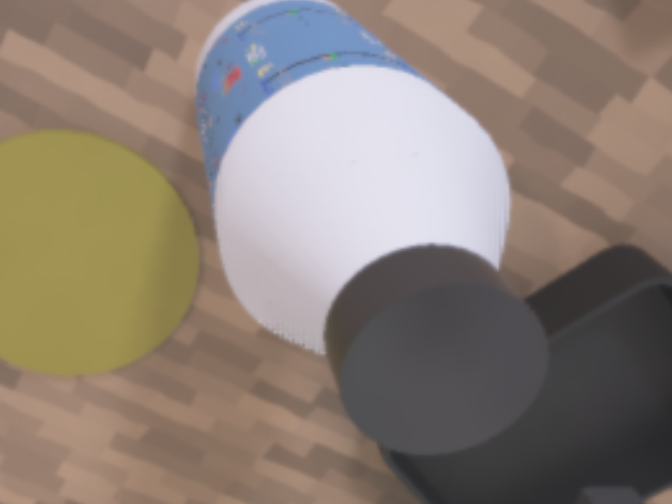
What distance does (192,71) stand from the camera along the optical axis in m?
0.26

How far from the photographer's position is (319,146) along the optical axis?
147 mm

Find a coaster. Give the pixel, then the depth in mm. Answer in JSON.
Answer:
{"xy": [63, 252], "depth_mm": 273}

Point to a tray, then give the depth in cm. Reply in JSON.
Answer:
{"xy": [593, 412], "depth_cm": 35.2}

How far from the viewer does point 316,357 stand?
31.9 centimetres

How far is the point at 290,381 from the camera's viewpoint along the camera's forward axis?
0.32m

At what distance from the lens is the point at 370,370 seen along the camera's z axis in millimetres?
119

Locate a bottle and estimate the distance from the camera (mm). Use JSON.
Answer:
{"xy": [365, 210], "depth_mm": 136}
